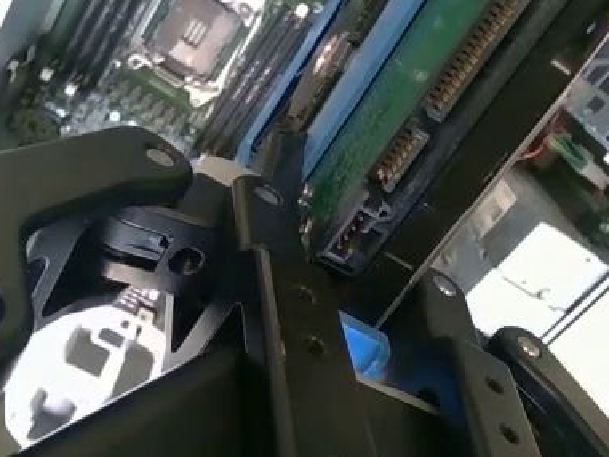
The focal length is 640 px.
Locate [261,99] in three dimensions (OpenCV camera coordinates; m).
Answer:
(-0.035, -0.104, 0.508)

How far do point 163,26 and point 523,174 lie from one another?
29.3 cm

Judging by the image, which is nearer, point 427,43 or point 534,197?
point 427,43

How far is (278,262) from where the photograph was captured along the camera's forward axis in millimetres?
97

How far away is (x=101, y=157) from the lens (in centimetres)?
10.1

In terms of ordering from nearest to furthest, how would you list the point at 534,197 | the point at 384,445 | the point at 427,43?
the point at 384,445 < the point at 427,43 < the point at 534,197

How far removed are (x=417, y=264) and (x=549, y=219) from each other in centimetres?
31.2

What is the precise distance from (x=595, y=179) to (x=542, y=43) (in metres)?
0.379

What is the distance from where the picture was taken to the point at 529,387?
11.3 cm

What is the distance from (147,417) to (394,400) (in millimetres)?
38

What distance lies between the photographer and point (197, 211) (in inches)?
4.39

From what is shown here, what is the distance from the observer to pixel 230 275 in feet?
0.330

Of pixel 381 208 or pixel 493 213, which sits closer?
pixel 381 208

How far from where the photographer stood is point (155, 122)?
520mm

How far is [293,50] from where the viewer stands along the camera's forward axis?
0.489 meters

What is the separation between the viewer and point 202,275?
0.365 feet

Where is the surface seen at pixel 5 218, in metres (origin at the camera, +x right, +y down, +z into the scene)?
(-0.038, -0.001, 0.080)

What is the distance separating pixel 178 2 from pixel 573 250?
0.332m

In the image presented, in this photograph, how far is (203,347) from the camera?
99 millimetres

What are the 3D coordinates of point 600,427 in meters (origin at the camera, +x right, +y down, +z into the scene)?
(0.049, 0.033, 0.106)

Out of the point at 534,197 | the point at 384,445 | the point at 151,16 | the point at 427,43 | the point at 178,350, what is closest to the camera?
the point at 384,445

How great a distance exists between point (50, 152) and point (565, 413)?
0.308 feet
